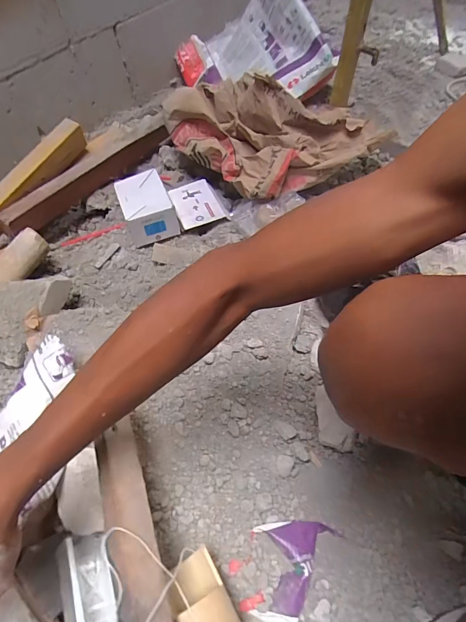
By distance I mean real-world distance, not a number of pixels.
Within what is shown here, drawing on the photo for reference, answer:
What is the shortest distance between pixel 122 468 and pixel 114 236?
52.4cm

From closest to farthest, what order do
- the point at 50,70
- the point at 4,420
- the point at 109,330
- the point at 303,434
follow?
the point at 4,420 < the point at 303,434 < the point at 109,330 < the point at 50,70

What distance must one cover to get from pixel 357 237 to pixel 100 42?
926mm

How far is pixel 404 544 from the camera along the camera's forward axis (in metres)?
0.48

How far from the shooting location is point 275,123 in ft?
2.75

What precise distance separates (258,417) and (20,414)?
31.5 cm

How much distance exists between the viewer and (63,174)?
78.4 cm

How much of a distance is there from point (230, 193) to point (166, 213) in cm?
21.3

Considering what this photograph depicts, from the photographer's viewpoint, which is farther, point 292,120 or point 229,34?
point 229,34

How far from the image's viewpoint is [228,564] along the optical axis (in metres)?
0.45

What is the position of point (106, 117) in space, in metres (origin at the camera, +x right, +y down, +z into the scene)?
(-0.334, -0.508, 0.941)

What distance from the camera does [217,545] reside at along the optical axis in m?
0.46

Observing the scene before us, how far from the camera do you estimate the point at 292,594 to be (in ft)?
1.40

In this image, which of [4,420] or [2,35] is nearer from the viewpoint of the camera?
[4,420]

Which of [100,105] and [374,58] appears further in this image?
[100,105]

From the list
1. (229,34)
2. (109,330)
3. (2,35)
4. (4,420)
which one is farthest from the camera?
(229,34)

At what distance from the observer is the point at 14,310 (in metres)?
0.58

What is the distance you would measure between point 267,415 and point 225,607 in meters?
0.23

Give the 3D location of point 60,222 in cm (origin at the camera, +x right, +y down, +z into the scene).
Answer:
(-41.0, -21.1, 84.7)

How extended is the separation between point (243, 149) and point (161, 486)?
0.71 metres

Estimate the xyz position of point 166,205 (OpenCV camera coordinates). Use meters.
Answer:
(-0.136, -0.216, 0.728)

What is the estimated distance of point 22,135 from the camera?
816mm

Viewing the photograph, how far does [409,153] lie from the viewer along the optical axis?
219 mm
